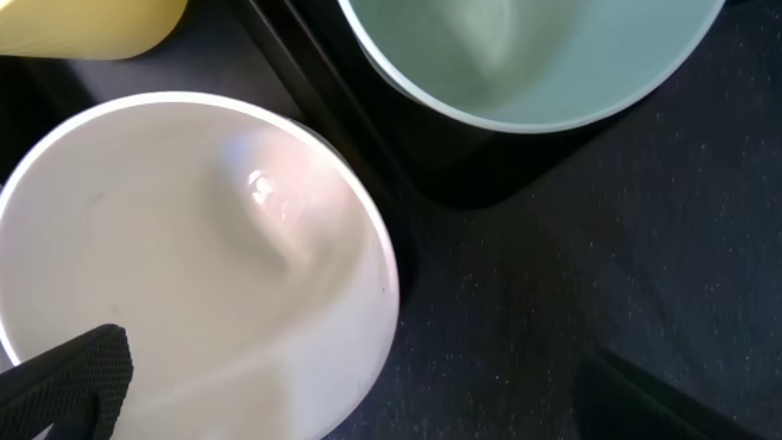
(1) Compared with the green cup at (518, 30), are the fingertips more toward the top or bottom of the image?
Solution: bottom
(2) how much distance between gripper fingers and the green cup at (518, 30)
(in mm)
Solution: 118 mm
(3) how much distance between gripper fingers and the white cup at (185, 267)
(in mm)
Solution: 74 mm
